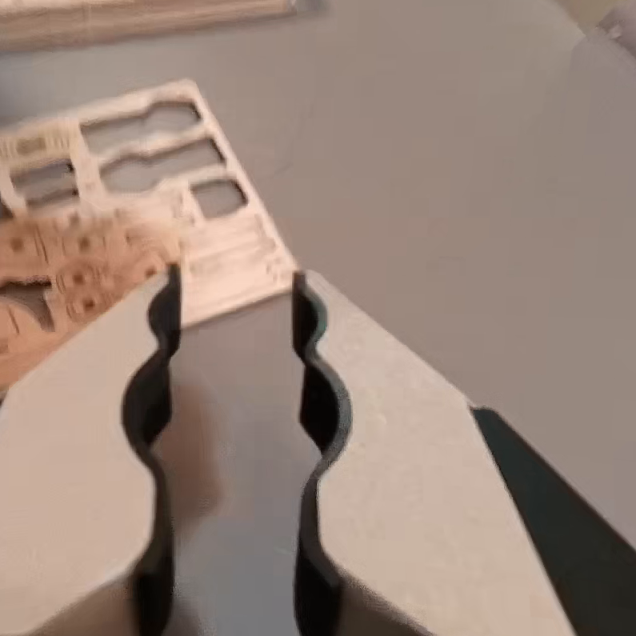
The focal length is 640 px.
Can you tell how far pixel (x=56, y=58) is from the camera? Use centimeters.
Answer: approx. 22.8 centimeters
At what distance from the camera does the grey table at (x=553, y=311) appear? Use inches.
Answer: approx. 8.5 inches
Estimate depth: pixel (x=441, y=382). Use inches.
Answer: approx. 4.0 inches
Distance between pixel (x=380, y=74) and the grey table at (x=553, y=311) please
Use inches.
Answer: approx. 4.4 inches
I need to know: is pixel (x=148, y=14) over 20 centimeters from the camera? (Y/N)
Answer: Y
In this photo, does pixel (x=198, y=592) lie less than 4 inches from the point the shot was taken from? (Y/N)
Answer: N
